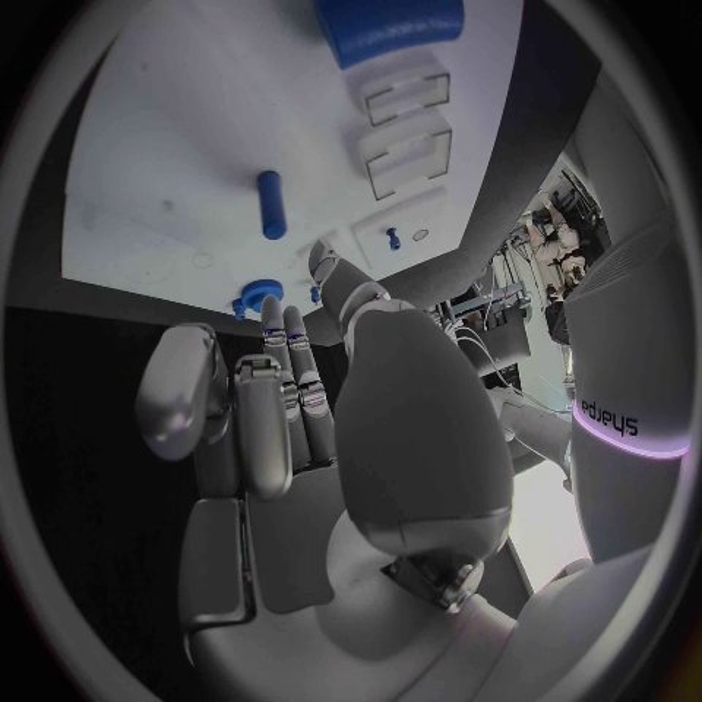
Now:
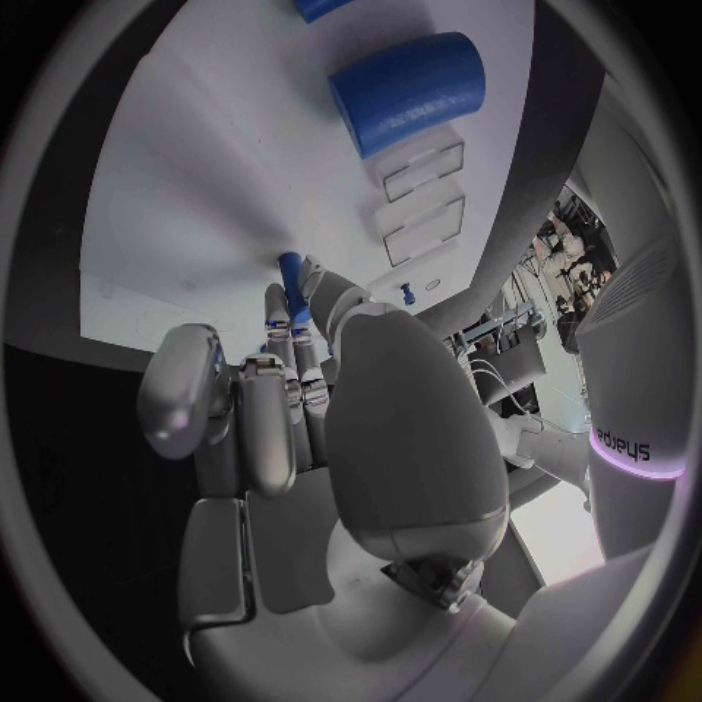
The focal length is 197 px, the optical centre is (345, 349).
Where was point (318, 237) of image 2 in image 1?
[300, 161]
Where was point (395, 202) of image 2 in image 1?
[379, 127]
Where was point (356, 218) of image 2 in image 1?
[339, 144]
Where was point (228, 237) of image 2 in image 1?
[210, 154]
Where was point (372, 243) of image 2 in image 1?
[356, 174]
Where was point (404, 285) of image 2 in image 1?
[390, 230]
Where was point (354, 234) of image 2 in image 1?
[338, 162]
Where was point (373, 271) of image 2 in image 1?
[358, 207]
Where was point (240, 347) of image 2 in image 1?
[220, 288]
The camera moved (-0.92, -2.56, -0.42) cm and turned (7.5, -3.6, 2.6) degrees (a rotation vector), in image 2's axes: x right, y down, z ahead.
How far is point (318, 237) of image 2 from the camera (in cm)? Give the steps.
Match in image 1: (300, 161)
Lens distortion: too large to triangulate
Depth: about 13.5 cm
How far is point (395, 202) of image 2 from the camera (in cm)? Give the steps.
Match in image 1: (379, 127)
Lens distortion: too large to triangulate
Depth: about 11.1 cm
